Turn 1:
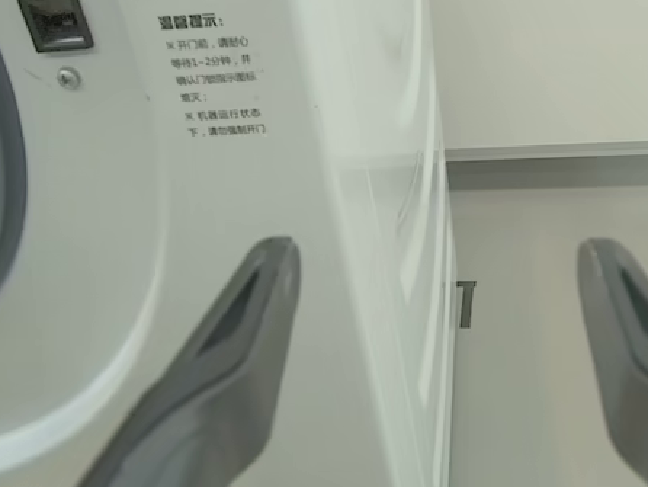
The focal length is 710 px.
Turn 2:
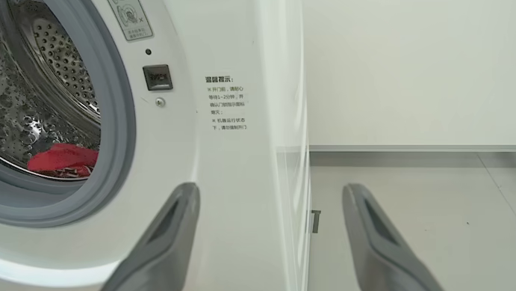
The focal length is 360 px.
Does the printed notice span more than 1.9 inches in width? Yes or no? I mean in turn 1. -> No.
